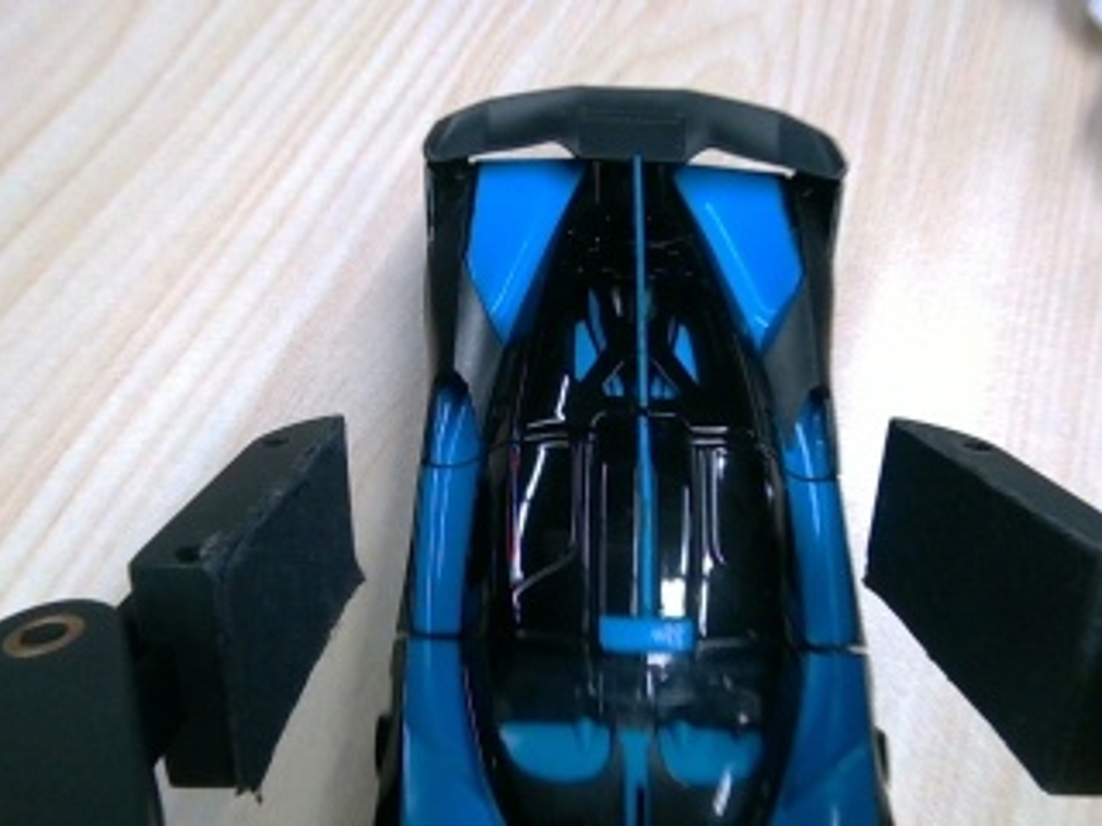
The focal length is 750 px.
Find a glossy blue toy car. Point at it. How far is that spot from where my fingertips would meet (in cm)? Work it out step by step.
Where the fingertips would meet: at (615, 456), depth ≈ 11.2 cm
Glossy blue toy car: at (631, 662), depth ≈ 8.4 cm
Ahead = object depth - fingertip depth = 8.4 - 11.2 = -2.8 cm
Right of the fingertips ≈ -0.1 cm
Down from the fingertips ≈ 2.2 cm
Total distance = √(ahead² + right² + down²) = √((-2.8)² + (-0.1)² + 2.2²) = 3.6 cm
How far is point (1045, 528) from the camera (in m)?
0.063
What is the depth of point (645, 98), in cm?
11.3
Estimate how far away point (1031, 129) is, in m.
0.168
